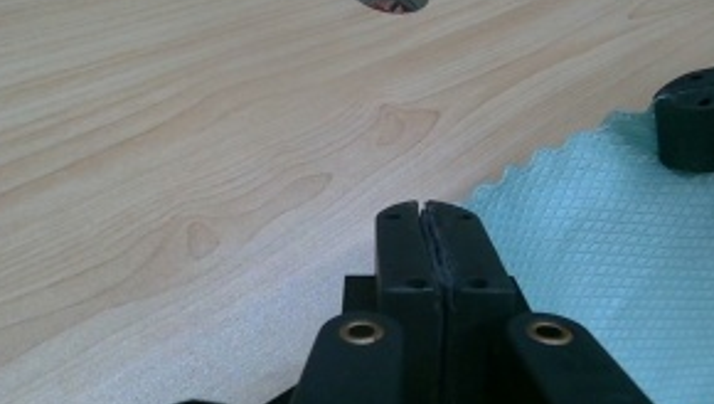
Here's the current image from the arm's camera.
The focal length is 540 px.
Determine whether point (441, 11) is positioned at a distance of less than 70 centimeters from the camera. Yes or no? yes
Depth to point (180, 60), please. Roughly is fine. From where the picture was taken, point (180, 60) is about 25 centimeters away.
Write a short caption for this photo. Robot gripper above a wooden table
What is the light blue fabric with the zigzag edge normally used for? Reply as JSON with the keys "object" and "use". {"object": "cloth", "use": "wiping and cleaning surfaces"}
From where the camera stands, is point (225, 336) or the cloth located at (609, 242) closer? Between point (225, 336) and the cloth located at (609, 242), the one closer to the camera is the cloth located at (609, 242).
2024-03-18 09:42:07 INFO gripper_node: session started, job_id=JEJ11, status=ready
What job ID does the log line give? The job ID in the log line is JEJ11.
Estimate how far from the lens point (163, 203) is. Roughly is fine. From the look of it, point (163, 203) is 20 centimeters from the camera.
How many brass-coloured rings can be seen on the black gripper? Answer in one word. Two
